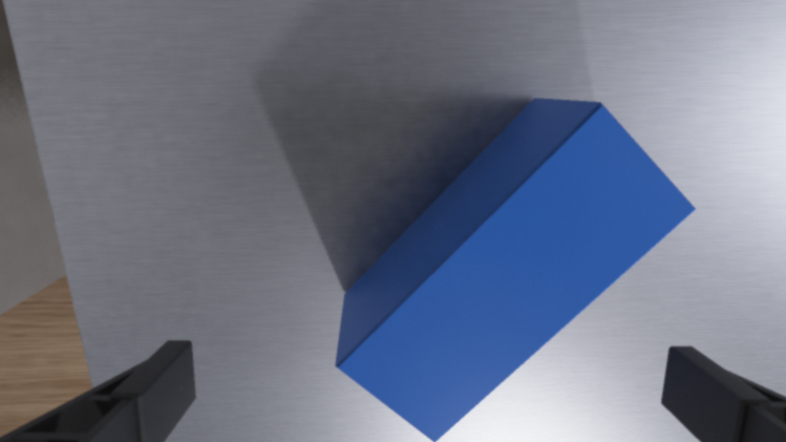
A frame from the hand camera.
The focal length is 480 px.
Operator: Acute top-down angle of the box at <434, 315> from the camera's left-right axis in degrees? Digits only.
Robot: 47
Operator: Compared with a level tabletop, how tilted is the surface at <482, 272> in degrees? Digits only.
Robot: 0
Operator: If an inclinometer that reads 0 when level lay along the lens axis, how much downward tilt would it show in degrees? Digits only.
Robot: 75
